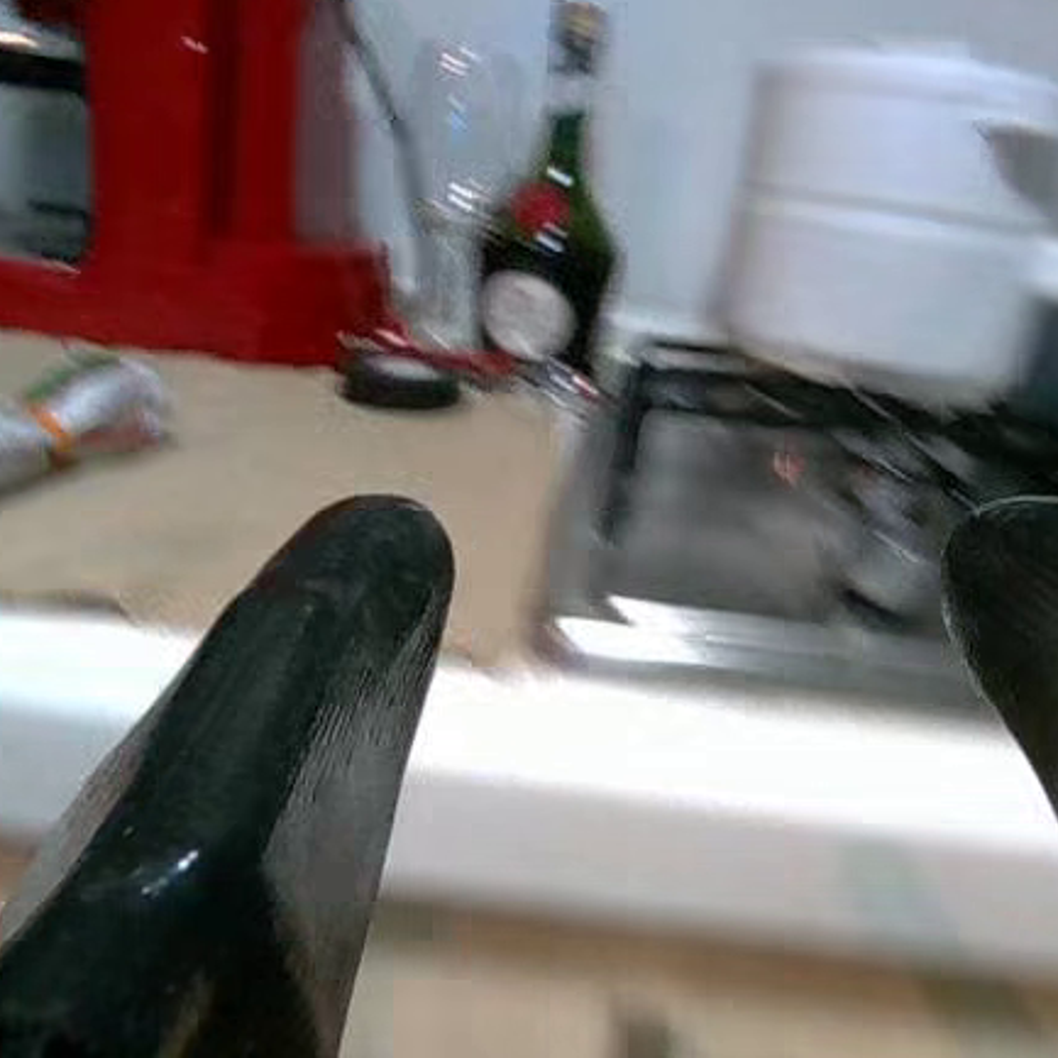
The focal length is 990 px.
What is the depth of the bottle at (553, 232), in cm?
63.5
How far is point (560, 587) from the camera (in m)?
0.282
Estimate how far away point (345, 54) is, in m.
0.654
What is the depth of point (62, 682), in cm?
22.9
